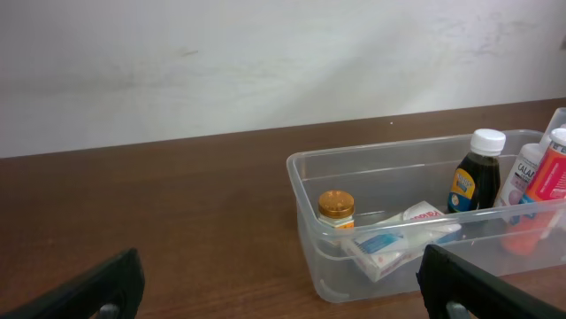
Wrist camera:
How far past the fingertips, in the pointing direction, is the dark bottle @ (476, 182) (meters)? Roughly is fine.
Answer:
0.21 meters.
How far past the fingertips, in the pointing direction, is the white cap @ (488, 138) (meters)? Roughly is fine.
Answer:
0.21 meters.
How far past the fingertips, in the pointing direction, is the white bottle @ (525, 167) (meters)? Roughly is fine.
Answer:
0.21 meters.
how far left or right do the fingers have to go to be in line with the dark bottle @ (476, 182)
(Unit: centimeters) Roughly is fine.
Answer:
I'd say 22 centimeters to the right.
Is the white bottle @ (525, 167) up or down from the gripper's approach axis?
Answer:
You'd move down.
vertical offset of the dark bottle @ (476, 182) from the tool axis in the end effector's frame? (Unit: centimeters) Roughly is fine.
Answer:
It's 9 centimeters down in the gripper's frame.
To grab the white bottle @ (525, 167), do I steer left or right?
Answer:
My answer: right.
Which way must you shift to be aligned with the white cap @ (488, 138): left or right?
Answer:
That's right.
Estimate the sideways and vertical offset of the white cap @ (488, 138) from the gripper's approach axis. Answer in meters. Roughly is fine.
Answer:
You'd move 0.22 meters to the right and 0.04 meters down.
